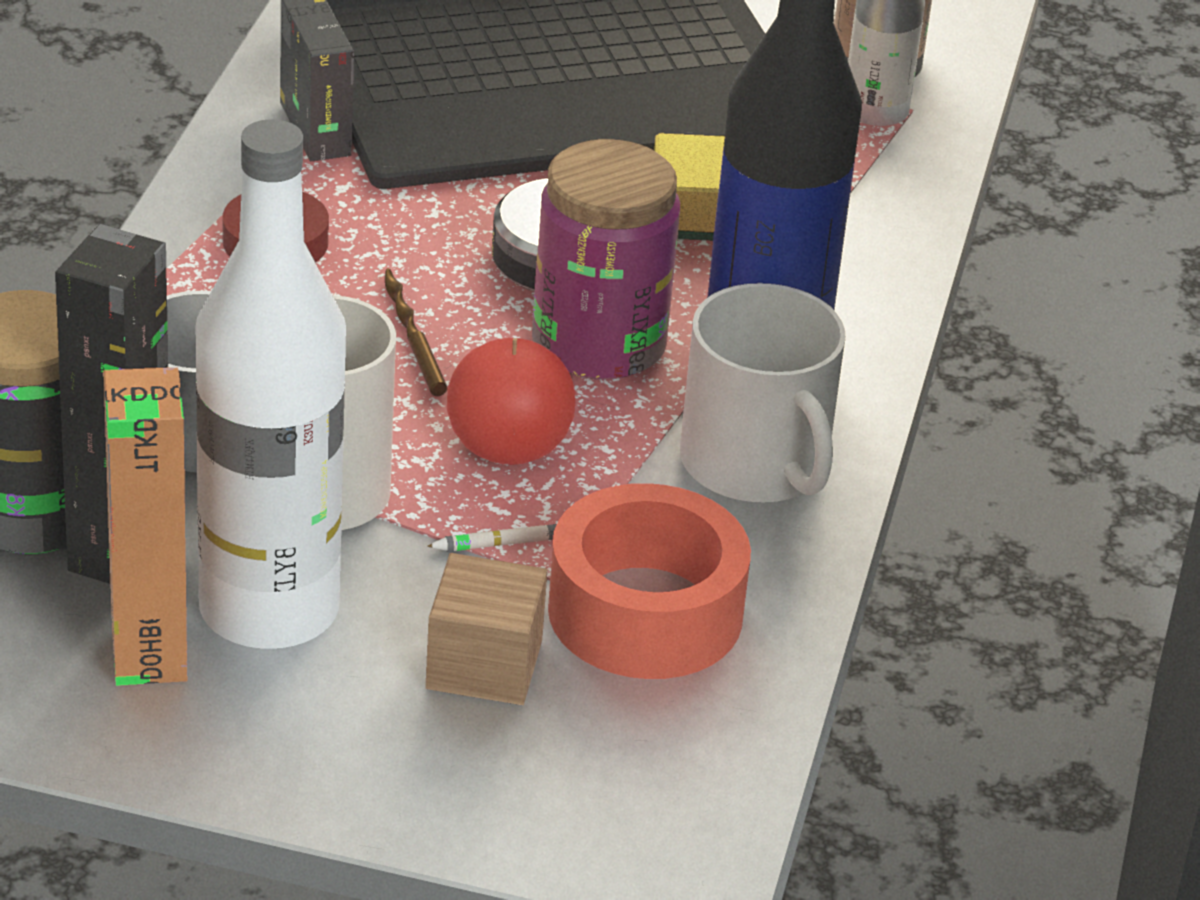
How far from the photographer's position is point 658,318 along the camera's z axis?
6.460 feet

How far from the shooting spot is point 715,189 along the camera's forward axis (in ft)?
6.829

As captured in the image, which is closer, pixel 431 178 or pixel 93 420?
pixel 93 420

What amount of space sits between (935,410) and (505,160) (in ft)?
3.135

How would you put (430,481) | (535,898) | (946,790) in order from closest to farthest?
(535,898) < (430,481) < (946,790)

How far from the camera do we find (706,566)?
183.1 cm

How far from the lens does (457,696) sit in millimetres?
1764

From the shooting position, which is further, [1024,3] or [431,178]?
[1024,3]

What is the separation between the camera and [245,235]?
64.99 inches

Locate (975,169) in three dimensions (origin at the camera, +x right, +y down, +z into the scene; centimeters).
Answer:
(24.6, -18.4, 219.3)

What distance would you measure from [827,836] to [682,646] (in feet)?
2.748

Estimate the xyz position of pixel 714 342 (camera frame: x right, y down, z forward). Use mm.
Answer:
(66, -62, 1928)

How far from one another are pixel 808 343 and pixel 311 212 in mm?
340

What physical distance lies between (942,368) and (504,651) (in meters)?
1.383

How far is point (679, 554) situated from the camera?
6.049 feet

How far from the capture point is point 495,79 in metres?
2.212

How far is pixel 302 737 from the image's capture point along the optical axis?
68.18 inches
